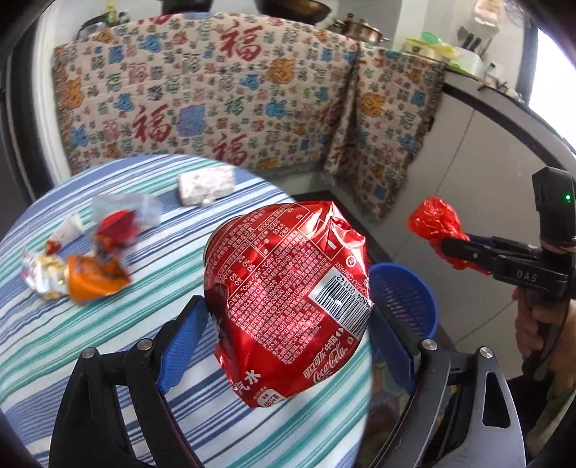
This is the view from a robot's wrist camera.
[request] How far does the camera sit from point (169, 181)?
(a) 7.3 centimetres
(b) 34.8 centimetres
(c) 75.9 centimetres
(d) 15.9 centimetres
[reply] b
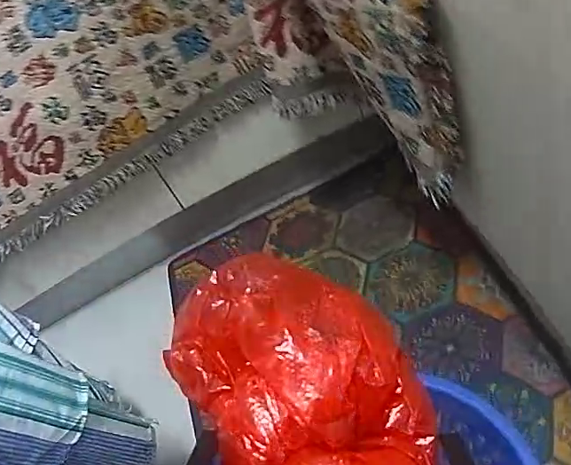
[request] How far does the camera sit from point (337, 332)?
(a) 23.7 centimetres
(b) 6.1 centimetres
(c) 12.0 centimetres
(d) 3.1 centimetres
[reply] c
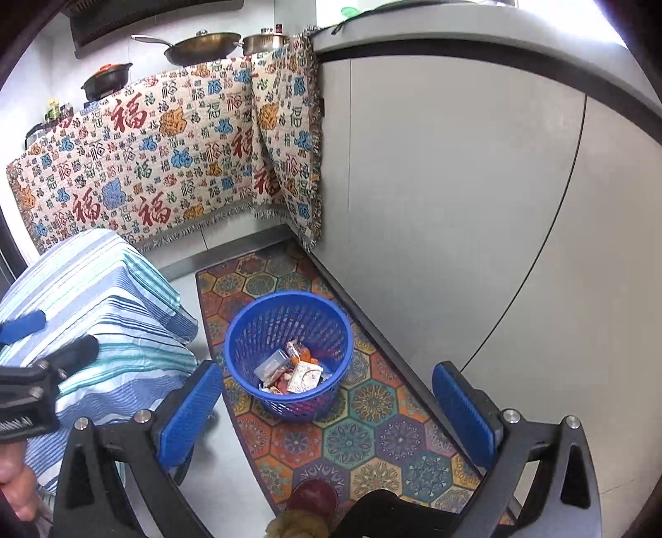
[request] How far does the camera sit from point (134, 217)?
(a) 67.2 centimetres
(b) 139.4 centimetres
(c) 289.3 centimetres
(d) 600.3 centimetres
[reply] a
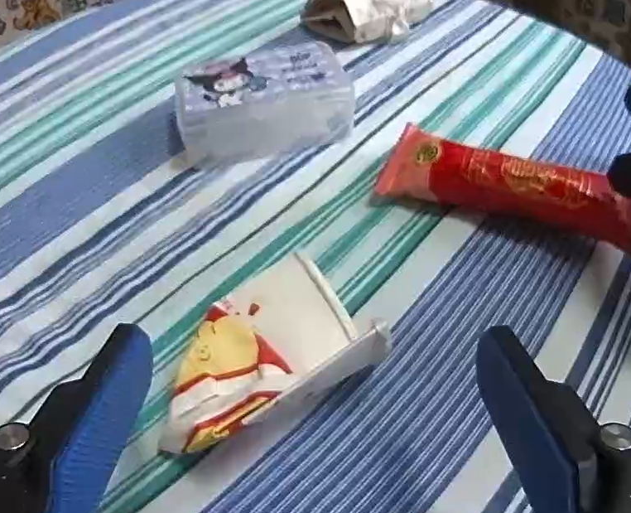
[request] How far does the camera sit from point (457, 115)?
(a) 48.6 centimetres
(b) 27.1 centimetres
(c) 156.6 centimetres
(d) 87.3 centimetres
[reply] b
